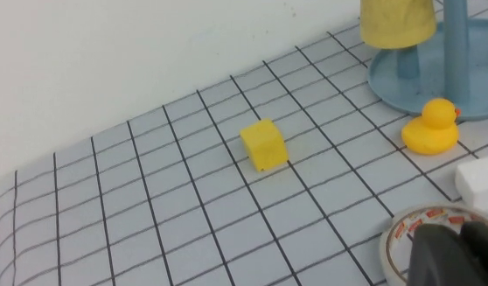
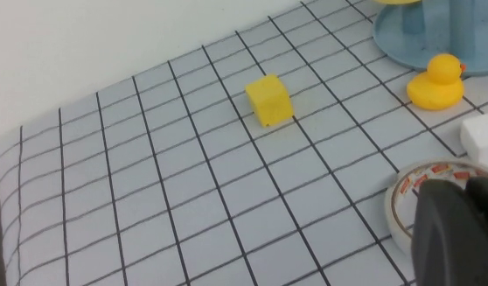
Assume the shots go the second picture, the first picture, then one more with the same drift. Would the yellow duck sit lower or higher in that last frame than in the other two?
Lower

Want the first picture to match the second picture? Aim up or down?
Down

